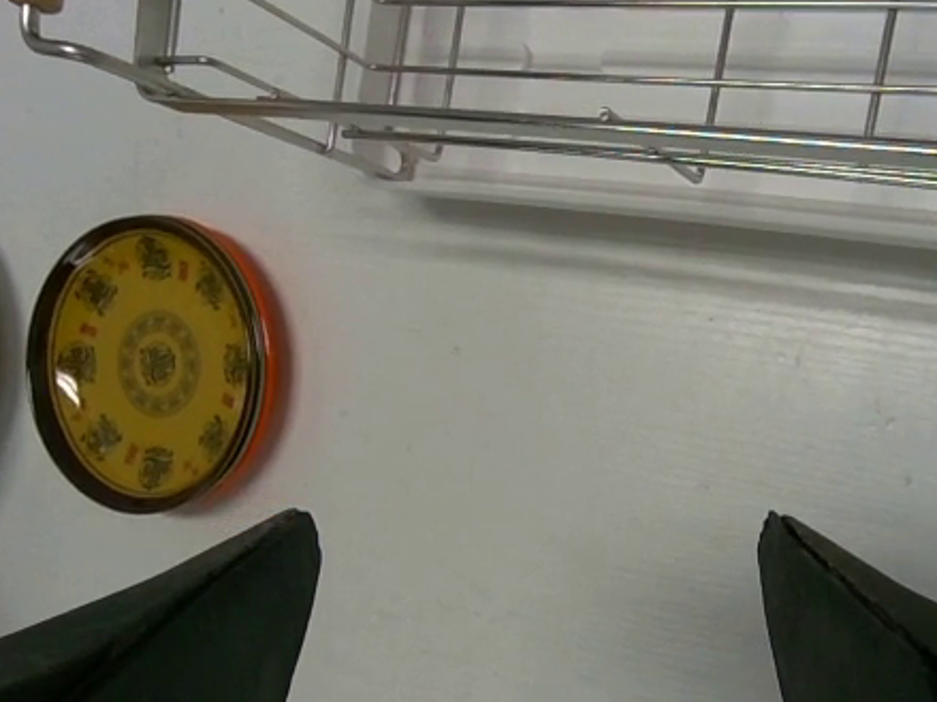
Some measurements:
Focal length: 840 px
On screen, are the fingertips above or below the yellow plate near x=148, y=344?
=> below
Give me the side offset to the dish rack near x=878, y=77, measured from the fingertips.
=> right: 11.3 cm
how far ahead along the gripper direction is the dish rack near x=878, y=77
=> ~20.3 cm
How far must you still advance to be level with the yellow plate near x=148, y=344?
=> ~23.3 cm
